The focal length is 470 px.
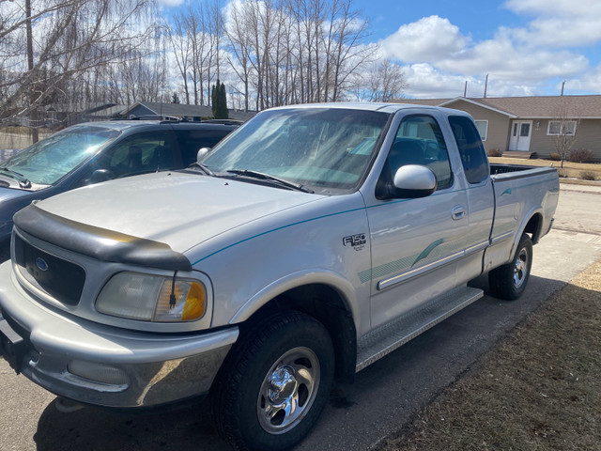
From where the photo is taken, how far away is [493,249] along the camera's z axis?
460 centimetres

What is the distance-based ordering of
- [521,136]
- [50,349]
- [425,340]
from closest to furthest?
[50,349]
[425,340]
[521,136]

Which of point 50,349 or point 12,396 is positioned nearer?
point 50,349

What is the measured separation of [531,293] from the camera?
18.9ft

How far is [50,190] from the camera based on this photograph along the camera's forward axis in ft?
15.3

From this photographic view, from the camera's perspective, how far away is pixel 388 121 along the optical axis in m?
3.46

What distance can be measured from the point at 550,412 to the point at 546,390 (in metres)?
0.30

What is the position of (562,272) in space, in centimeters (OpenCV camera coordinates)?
(366, 66, 663)

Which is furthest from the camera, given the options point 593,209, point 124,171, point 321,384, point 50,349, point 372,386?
point 593,209

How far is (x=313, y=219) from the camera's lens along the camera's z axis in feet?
8.60

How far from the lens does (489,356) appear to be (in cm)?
403

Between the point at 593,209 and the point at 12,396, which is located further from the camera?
the point at 593,209

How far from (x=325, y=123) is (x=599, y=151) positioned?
114 feet

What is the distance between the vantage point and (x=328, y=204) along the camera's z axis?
2754 mm

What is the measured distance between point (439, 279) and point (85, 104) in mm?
13680

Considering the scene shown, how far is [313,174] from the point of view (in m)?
3.19

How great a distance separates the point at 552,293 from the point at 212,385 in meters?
4.82

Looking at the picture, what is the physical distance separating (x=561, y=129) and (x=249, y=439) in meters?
32.0

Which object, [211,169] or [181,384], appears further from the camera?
[211,169]

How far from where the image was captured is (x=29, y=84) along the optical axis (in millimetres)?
10164

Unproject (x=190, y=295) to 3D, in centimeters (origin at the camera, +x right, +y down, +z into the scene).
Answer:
(-50, 32, 216)

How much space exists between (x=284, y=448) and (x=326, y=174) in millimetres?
1703

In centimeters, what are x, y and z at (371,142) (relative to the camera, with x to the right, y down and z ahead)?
(50, -58, 333)
